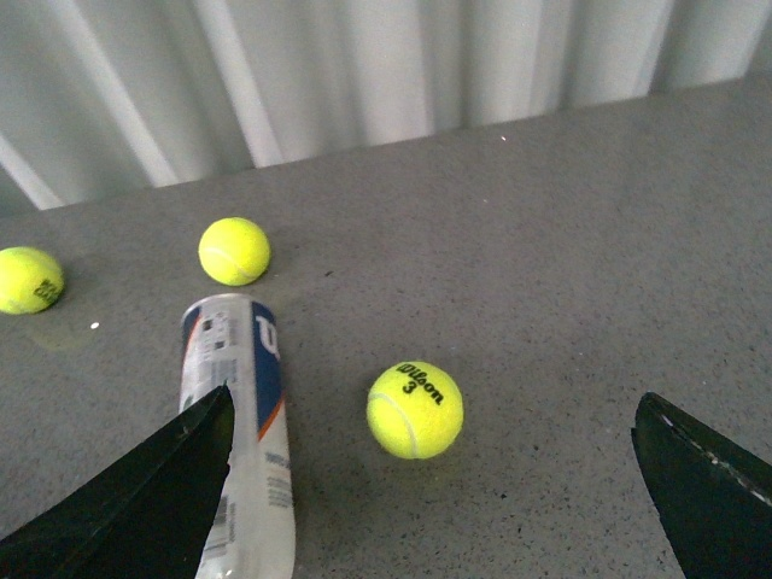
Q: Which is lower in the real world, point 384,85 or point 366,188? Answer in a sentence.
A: It's point 366,188.
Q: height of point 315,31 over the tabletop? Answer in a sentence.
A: It's 14.5 cm up.
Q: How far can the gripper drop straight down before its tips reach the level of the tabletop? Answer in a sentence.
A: The tips are 24.2 cm up.
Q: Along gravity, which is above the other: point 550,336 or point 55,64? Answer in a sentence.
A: Point 55,64 is higher.
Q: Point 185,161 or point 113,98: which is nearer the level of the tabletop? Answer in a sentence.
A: It's point 185,161.
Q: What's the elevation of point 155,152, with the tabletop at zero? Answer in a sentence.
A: It's 5.1 cm up.
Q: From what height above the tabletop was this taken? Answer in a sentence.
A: It's 33.2 cm up.
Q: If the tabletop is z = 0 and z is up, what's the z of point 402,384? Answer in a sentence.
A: Its height is 5.8 cm.
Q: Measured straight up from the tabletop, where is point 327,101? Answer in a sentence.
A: It's 6.0 cm up.
